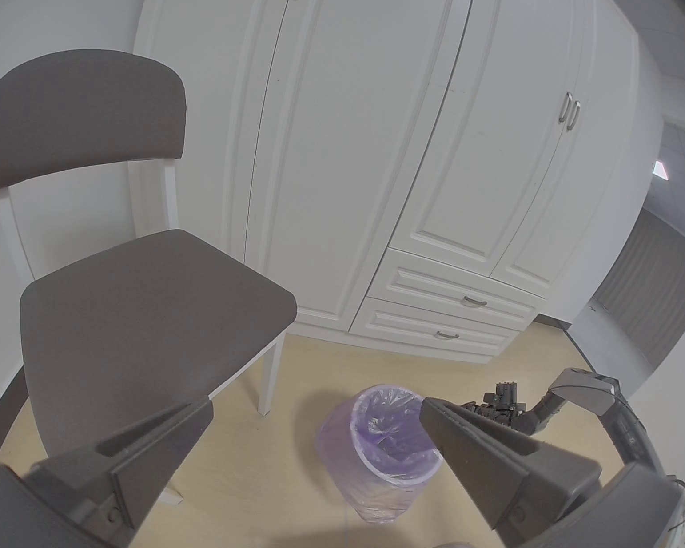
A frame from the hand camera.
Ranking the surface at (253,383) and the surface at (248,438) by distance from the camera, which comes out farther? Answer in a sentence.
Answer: The more distant is the surface at (253,383).
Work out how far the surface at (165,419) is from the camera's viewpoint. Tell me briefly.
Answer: Looks like 5.6 cm.
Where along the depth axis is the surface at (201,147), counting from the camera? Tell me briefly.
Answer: 47.7 cm or so.
